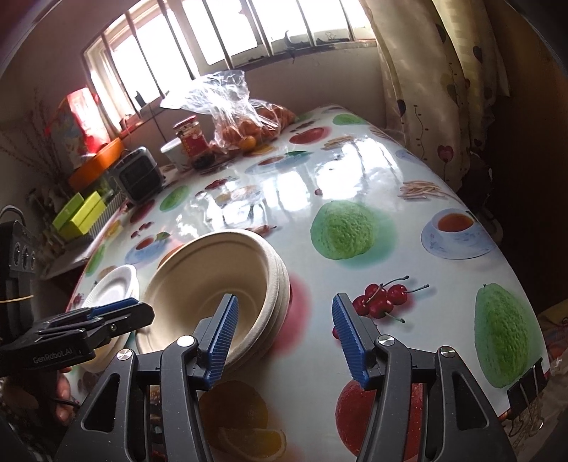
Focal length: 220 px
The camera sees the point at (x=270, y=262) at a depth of 0.144 meters.
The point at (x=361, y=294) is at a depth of 0.170 meters.
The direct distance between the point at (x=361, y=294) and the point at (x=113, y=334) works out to 0.198 meters.
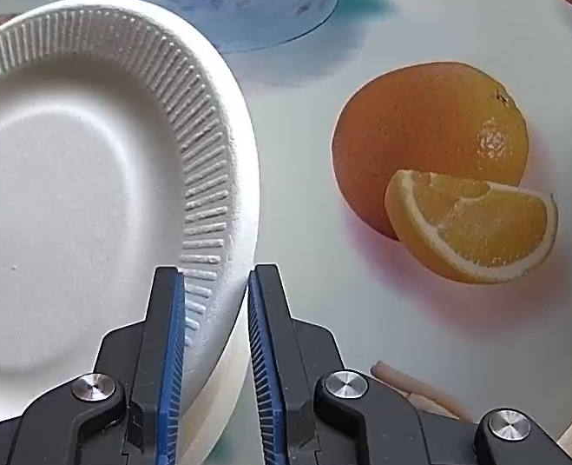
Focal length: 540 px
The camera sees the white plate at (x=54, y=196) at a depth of 0.160 meters.
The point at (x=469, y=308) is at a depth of 0.152 meters.
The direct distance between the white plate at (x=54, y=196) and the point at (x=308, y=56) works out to 0.102 meters.
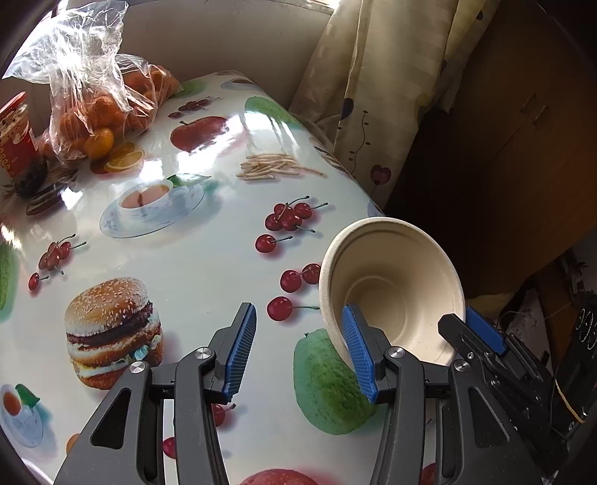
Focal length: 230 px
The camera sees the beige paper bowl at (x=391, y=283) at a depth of 0.197 meters.
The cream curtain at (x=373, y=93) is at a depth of 0.307 meters.
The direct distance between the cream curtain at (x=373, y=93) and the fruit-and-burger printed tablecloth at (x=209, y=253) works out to 0.360 meters.
